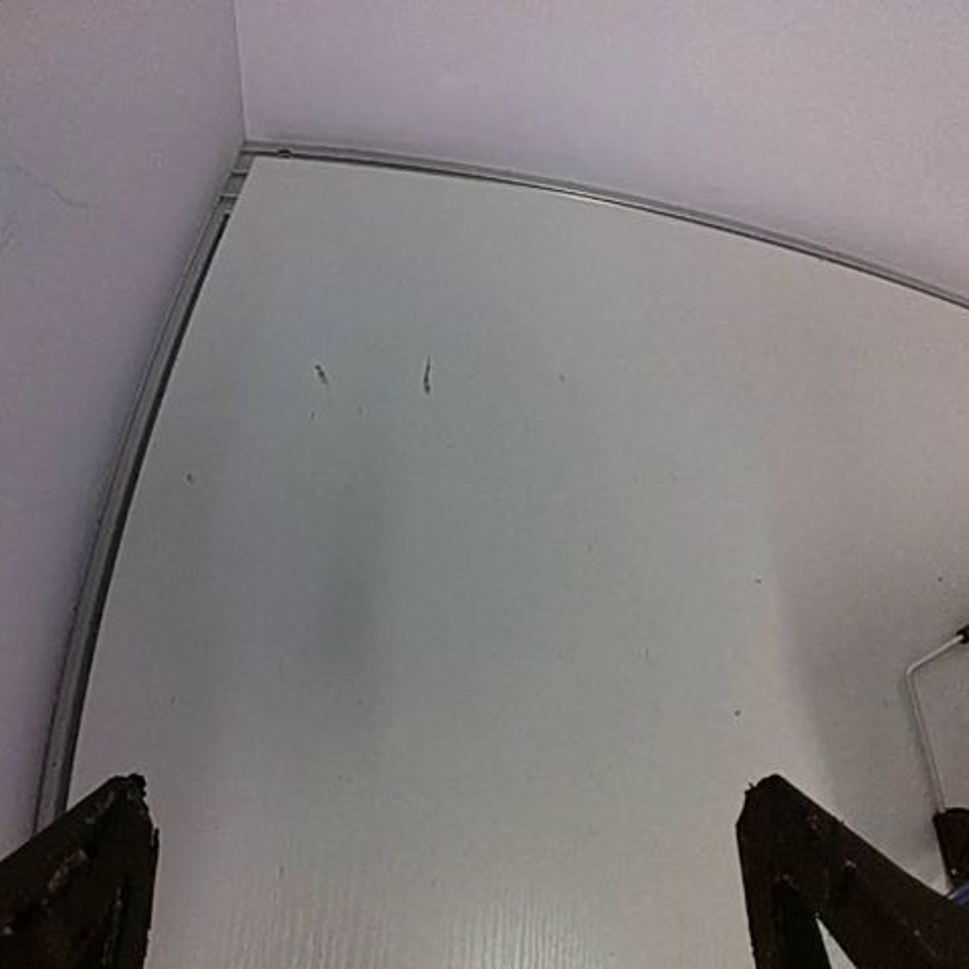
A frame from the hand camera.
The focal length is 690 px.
If the end effector travels 20 centimetres straight along where it's pointed, does it stop short of the whiteboard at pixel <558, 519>?
Answer: yep
Is the gripper pointing at the whiteboard tightly enough, meaning within 5 centimetres?
Answer: nope
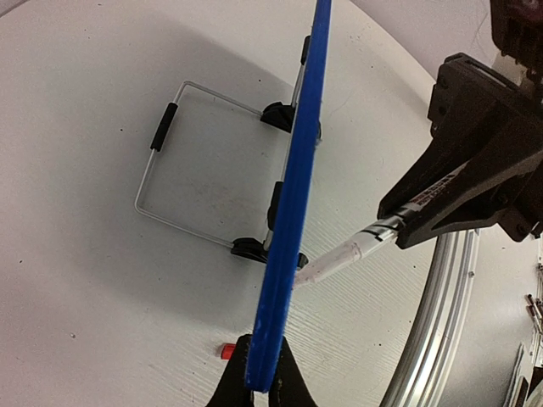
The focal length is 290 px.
If the end effector travels 4 centimetres straight along where it's pointed, does it stop short of the white marker?
Answer: nope
Is the gripper pointing at the white marker tightly enough, meaning within 3 centimetres?
Answer: nope
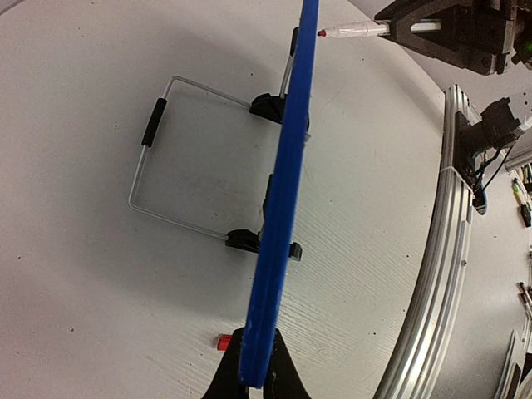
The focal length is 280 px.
If the end effector travels 5.1 centimetres straight along where it's pointed, does it stop short of the marker at pixel <366, 28>?
Answer: yep
